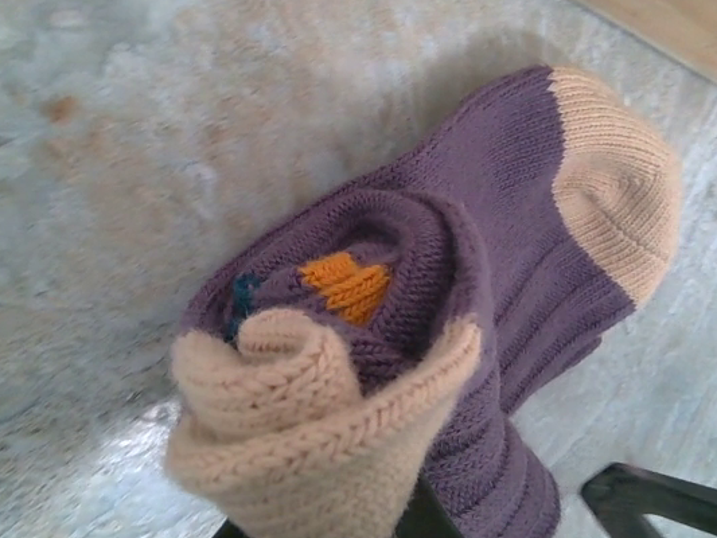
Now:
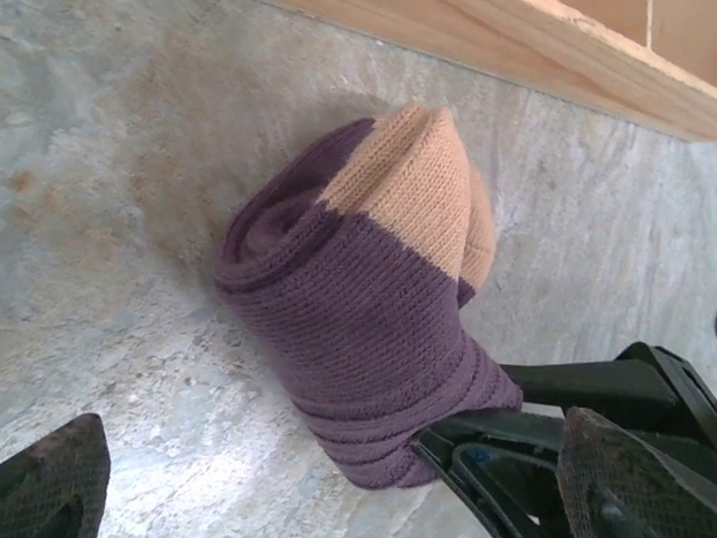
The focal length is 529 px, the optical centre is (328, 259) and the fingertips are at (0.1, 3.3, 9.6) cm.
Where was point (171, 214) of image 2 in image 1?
[252, 183]
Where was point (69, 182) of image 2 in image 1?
[124, 119]
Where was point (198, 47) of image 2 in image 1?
out of view
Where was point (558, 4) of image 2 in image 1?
out of view
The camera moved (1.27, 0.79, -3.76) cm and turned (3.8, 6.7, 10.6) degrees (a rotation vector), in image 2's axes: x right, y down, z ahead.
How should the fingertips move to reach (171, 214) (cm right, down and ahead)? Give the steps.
Same point in image 1: (252, 183)
Lens distortion: small
Without the rotation = (252, 183) rotated by (-3.8, -6.7, -10.6) degrees = (179, 238)
Disparity in y = 238 - 214 = 24 px
Pixels from centre = 238 - 259 = -21 px
Depth = (focal length * move down - pixels from centre * move ahead) / disparity = (529 * 0.79 - (-21) * (-3.76)) / 24 = (417.91 - 78.96) / 24 = 338.95 / 24 = 14.1 cm
Right of the camera = (x - centre x) * depth / focal length = (171 - 328) * 14.1 / 529 = -4.2 cm
Down from the camera = (y - centre y) * depth / focal length = (214 - 259) * 14.1 / 529 = -1.2 cm
Offset = (right, down, depth) - fingertips = (-4.2, -1.2, 14.1) - (0.1, 3.3, 9.6) = (-4.3, -4.5, 4.5) cm
Would closing now pinch that exact spot? no
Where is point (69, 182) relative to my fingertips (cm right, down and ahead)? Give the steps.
Same point in image 1: (124, 119)
Lens distortion: small
Without the rotation = (124, 119) rotated by (-3.8, -6.7, -10.6) degrees = (32, 196)
Disparity in x = 32 - 69 = -37 px
Pixels from centre = 32 - 328 = -296 px
Depth = (focal length * move right - pixels from centre * move ahead) / disparity = (529 * 1.27 - (-296) * (-3.76)) / (-37) = (671.83 - 1112.96) / (-37) = -441.13 / (-37) = 11.9 cm
Right of the camera = (x - centre x) * depth / focal length = (69 - 328) * 11.9 / 529 = -5.8 cm
Down from the camera = (y - centre y) * depth / focal length = (182 - 259) * 11.9 / 529 = -1.7 cm
Offset = (right, down, depth) - fingertips = (-5.8, -1.7, 11.9) - (0.1, 3.3, 9.6) = (-5.9, -5.0, 2.3) cm
Would closing now pinch that exact spot? no
